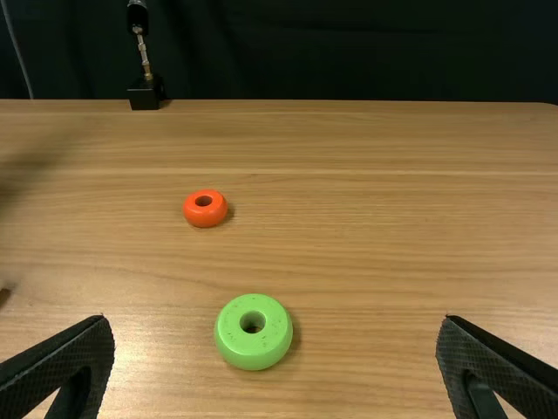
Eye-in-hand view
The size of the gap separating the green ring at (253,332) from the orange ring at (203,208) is 4 inches.
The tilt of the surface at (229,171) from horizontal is 0 deg.
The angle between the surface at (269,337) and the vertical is 90 deg.
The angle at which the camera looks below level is 39 deg.
